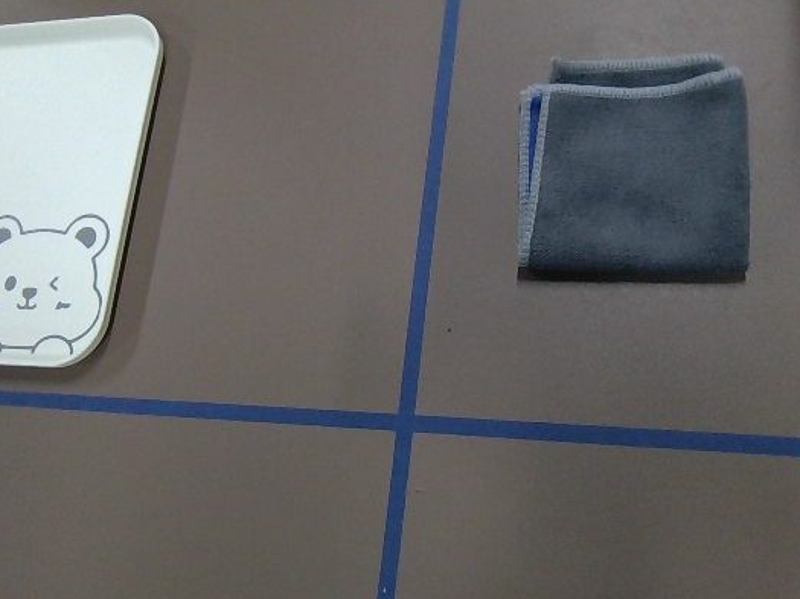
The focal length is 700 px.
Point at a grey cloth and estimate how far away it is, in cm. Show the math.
Pixel: (633, 145)
Edges: (520, 166), (747, 166)
Size in pixels = 747 - 520 = 227 px
Real size: about 12.8 cm
Depth = focal length * real size / size in pixels = 700 * 12.8 / 227 = 39.5 cm
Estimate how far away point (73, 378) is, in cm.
46.1
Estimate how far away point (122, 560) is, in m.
0.42
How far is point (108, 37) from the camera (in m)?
0.53
